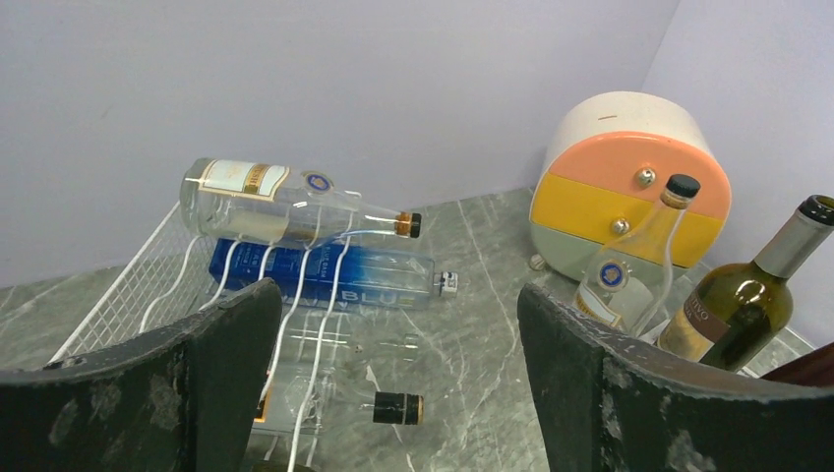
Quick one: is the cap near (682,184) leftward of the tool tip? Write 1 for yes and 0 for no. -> 0
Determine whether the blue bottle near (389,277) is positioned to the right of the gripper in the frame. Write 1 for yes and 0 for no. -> 0
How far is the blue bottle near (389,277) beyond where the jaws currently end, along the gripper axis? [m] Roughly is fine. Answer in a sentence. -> Along the tool axis, the blue bottle near (389,277) sits beyond the tool tip by 0.22 metres.
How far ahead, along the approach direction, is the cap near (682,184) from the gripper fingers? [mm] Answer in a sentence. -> Depth-wise, along the approach, the cap near (682,184) lies in front of the fingers by 219 millimetres.
